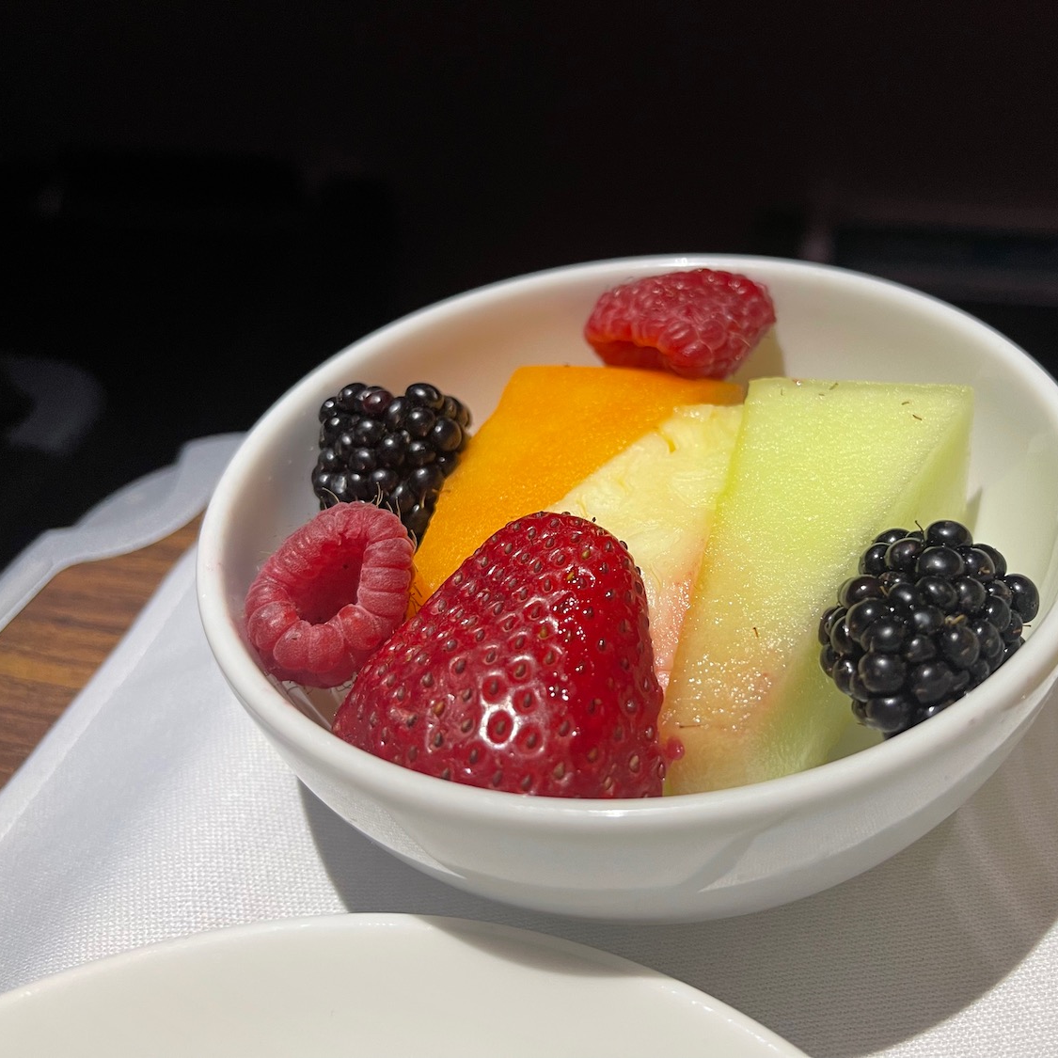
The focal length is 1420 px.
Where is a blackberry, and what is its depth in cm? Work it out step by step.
Pixel: (923, 625)
Opposite edges: (844, 693), (1000, 555)
Apparent span = √((1000 − 844)² + (693 − 555)²) = 208 px
Real span ≈ 2.6 cm
Distance = focal length × real span ÷ apparent span = 1420 × 2.6 ÷ 208 = 17.8 cm
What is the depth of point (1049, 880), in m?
0.188
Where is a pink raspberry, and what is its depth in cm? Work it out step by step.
Pixel: (681, 322)
Opposite edges: (583, 330), (772, 315)
Apparent span = √((772 − 583)² + (330 − 315)²) = 190 px
Real span ≈ 3.0 cm
Distance = focal length × real span ÷ apparent span = 1420 × 3.0 ÷ 190 = 22.4 cm
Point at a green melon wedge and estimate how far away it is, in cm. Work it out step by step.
Pixel: (799, 564)
Opposite edges: (692, 790), (884, 384)
Apparent span = √((884 − 692)² + (790 − 384)²) = 449 px
Real span ≈ 6.2 cm
Distance = focal length × real span ÷ apparent span = 1420 × 6.2 ÷ 449 = 19.6 cm
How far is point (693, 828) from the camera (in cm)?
15.3
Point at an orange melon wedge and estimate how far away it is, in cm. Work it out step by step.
Pixel: (546, 450)
Opposite edges: (414, 558), (733, 383)
Apparent span = √((733 − 414)² + (558 − 383)²) = 364 px
Real span ≈ 5.6 cm
Distance = focal length × real span ÷ apparent span = 1420 × 5.6 ÷ 364 = 21.8 cm
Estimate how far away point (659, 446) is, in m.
0.218
